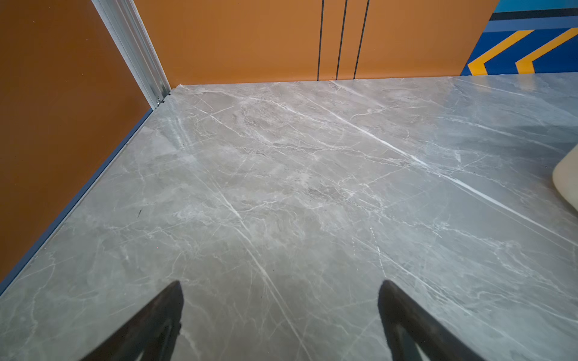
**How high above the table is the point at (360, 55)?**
0.04 m

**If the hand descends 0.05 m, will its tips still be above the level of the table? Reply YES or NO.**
YES

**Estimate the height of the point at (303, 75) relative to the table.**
0.00 m

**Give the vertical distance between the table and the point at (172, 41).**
0.07 m

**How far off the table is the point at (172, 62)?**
0.04 m

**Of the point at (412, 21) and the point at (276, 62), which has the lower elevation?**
the point at (276, 62)

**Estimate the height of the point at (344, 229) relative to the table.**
0.00 m

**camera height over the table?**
0.17 m

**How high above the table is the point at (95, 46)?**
0.09 m

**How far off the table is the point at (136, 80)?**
0.03 m

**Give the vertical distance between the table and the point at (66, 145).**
0.02 m

